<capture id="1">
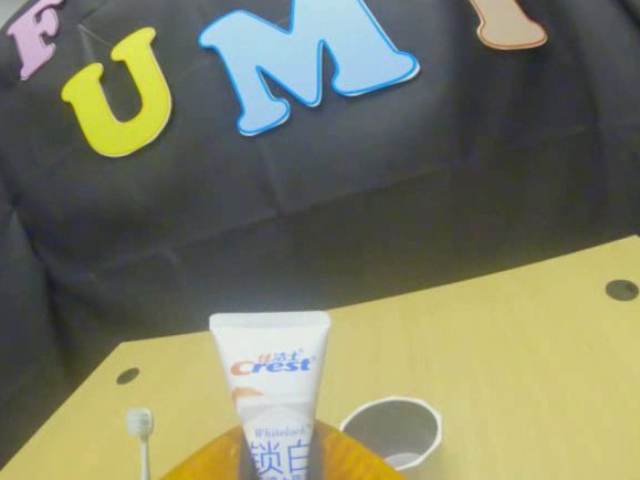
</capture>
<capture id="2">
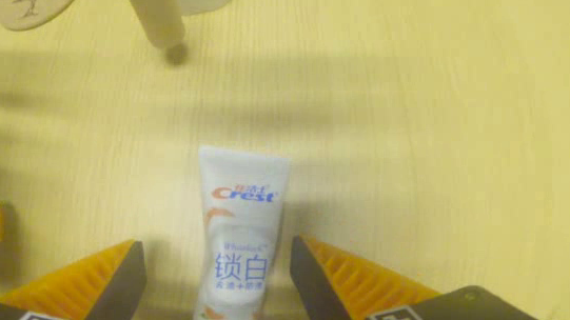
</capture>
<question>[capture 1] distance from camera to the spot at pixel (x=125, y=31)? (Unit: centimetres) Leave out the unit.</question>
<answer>61.3</answer>
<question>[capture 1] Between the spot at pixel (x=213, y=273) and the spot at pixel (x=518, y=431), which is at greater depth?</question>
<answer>spot at pixel (x=213, y=273)</answer>
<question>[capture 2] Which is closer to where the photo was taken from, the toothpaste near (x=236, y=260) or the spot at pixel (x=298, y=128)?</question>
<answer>toothpaste near (x=236, y=260)</answer>
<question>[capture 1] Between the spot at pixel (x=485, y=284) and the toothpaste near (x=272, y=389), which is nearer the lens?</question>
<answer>toothpaste near (x=272, y=389)</answer>
